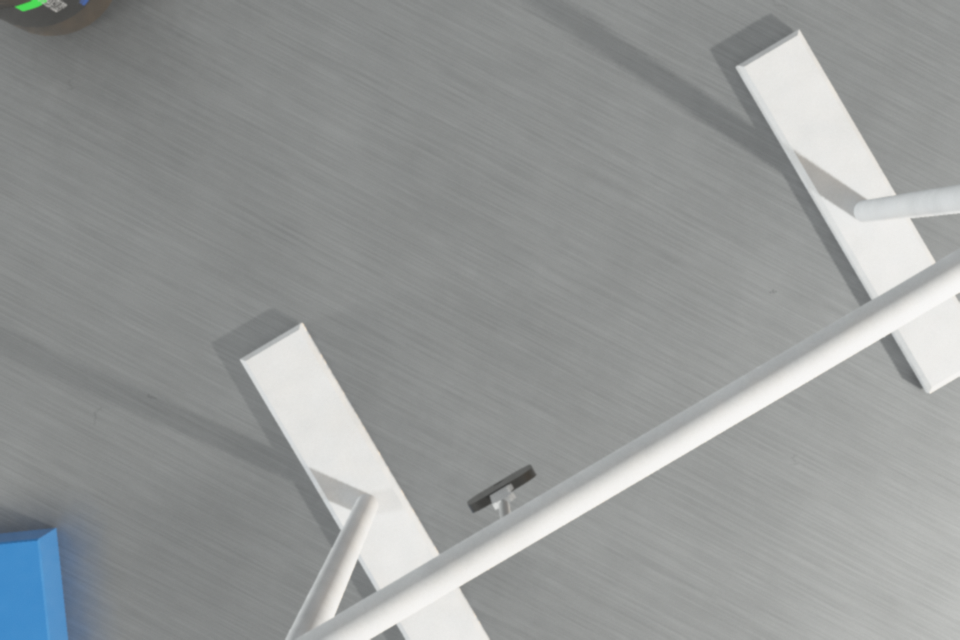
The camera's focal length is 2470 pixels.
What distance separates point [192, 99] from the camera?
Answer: 104.8 cm
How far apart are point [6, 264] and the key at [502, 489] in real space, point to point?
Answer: 38.1 cm
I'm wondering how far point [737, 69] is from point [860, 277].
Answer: 10.2 cm
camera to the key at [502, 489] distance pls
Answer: 73.9 cm
